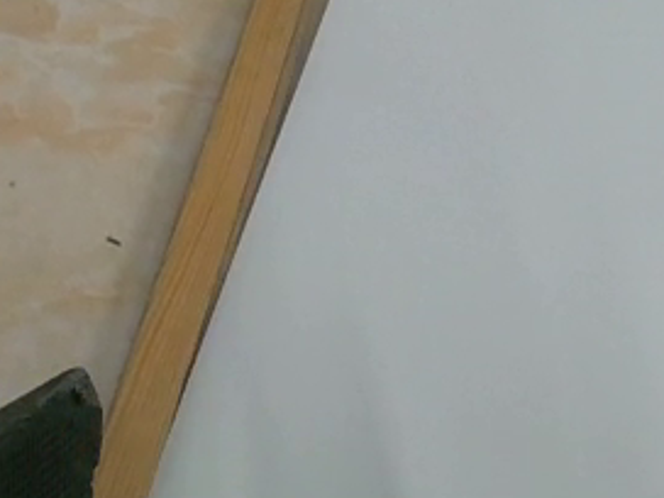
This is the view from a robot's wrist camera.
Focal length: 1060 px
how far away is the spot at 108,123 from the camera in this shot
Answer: 328 millimetres
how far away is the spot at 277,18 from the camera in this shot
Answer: 342 millimetres
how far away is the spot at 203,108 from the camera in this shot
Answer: 341 millimetres
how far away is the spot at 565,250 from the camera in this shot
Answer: 361 millimetres
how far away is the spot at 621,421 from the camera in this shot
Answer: 335 millimetres
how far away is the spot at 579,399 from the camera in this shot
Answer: 334 millimetres
